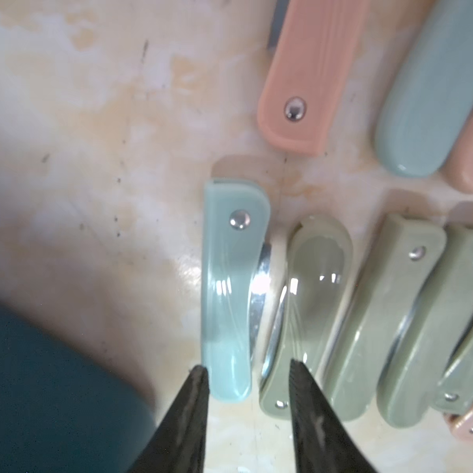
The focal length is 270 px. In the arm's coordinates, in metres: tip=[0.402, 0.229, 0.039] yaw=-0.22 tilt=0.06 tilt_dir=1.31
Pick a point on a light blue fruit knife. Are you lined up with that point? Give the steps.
Light blue fruit knife: pixel (231, 287)
Going straight down, the gripper lands at: (252, 345)
Gap right in the image ≈ -0.008 m
Gap up in the image ≈ 0.028 m
Image right, in the arm's axes = (cos(yaw), sin(yaw)) = (cos(-0.22), sin(-0.22)) = (0.976, -0.218)
Image up, in the arm's axes = (-sin(yaw), cos(yaw)) = (0.218, 0.976)
Move = gap right * image right + gap up * image up = -0.008 * (0.976, -0.218) + 0.028 * (0.218, 0.976) = (-0.002, 0.029) m
Goal = tip + move = (0.402, 0.229) + (-0.002, 0.029) = (0.400, 0.258) m
Length of the move = sqrt((-0.002)^2 + 0.029^2) = 0.029 m
Lined up (within 0.02 m)? 0.029 >= 0.02, so no
